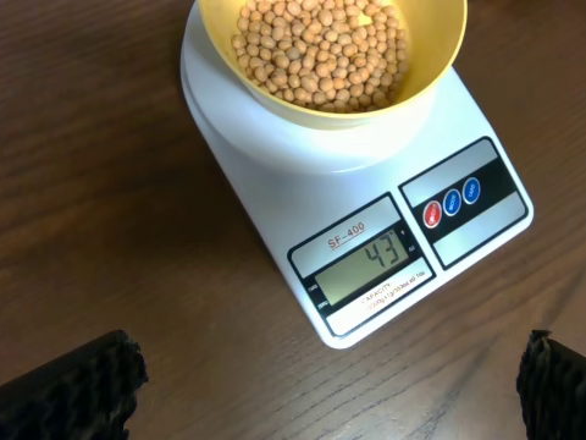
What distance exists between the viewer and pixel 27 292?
0.226 metres

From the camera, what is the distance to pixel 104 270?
230 millimetres

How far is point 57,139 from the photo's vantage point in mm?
242

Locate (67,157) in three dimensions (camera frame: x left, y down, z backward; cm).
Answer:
(12.8, -3.6, -24.1)

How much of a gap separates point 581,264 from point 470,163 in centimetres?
10.5

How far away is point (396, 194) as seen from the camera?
0.220 metres

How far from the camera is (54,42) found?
25.3 centimetres

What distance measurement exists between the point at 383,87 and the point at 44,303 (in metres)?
0.214

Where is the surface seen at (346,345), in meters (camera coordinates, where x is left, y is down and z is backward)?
(-0.029, 0.067, -0.212)

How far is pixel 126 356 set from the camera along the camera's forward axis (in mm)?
94

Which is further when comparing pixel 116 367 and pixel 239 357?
pixel 239 357

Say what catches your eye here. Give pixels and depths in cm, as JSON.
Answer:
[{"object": "display", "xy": [361, 262], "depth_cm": 21.5}, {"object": "bowl", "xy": [443, 59], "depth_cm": 17.2}, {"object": "scale", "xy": [252, 160], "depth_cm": 21.9}, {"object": "beans", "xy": [325, 50], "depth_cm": 20.0}]

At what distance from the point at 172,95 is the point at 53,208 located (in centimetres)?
9.3

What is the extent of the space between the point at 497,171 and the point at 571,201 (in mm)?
69

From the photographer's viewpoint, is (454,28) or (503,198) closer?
(454,28)

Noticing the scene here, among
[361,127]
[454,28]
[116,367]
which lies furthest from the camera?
[361,127]

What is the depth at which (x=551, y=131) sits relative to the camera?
25.5 centimetres

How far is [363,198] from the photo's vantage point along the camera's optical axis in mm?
218
